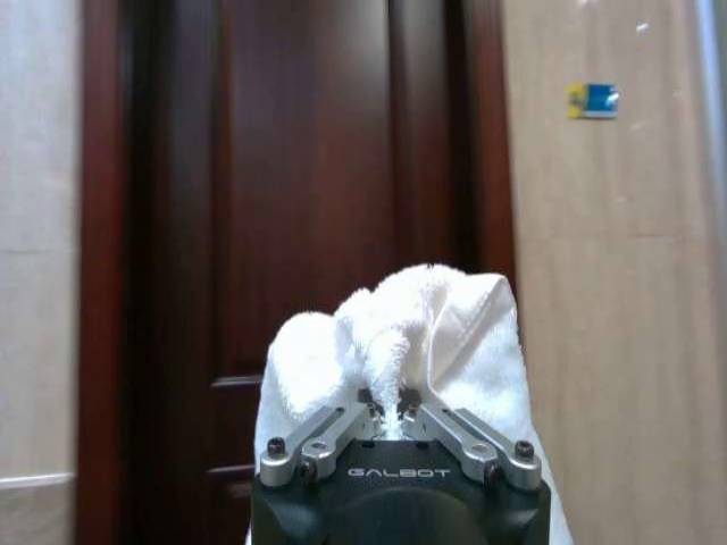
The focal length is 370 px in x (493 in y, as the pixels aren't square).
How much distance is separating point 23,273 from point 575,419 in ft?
3.516

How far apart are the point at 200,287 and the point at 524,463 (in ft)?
2.531

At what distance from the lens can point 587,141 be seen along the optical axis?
2.667 ft

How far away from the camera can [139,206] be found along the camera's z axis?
71.3 centimetres

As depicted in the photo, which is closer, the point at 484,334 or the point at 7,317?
the point at 484,334

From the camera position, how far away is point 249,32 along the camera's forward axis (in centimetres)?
82.8

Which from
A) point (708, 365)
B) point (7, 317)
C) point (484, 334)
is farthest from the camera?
point (708, 365)

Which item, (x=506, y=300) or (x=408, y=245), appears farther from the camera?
(x=408, y=245)

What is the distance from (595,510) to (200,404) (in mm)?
830

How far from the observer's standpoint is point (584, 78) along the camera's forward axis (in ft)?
2.710

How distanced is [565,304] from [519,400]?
2.214ft

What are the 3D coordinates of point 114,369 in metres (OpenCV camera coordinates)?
(-0.441, 0.124, 0.634)

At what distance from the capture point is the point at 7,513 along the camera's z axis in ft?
1.967

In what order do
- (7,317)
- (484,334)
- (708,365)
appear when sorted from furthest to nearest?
(708,365) → (7,317) → (484,334)

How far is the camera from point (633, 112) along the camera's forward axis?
0.833 m

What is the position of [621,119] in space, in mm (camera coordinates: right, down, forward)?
(576, -263, 828)

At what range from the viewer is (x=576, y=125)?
813 mm

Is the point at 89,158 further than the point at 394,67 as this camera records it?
No

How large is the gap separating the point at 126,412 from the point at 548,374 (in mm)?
813

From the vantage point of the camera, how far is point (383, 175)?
840 millimetres

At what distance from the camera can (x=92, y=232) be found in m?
0.645

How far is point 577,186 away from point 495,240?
0.732 ft

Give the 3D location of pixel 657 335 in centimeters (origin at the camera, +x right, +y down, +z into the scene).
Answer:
(62.9, 10.0, 79.2)
